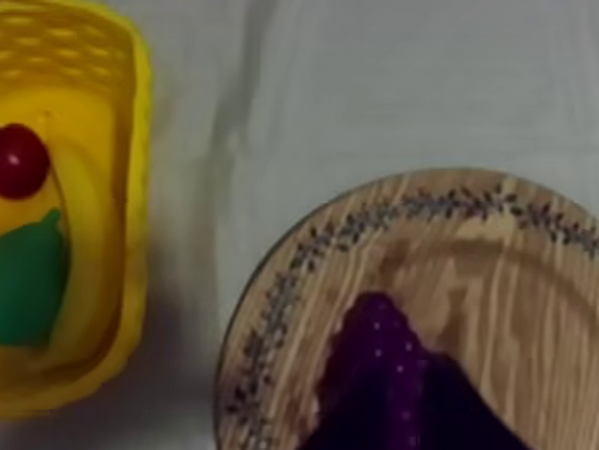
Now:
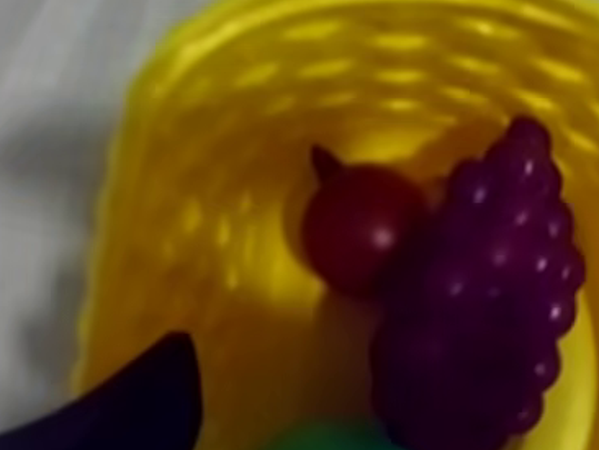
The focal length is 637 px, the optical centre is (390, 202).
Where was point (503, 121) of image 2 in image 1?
[59, 68]
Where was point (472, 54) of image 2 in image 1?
[22, 35]
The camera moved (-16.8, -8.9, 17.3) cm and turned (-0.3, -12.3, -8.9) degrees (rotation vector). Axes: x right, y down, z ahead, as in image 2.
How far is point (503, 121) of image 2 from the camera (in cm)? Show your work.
Match in image 1: (59, 68)
Lens distortion: too large to triangulate
Depth ≈ 24.8 cm
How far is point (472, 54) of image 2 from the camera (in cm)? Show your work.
Match in image 1: (22, 35)
Lens distortion: too large to triangulate
Depth ≈ 22.4 cm
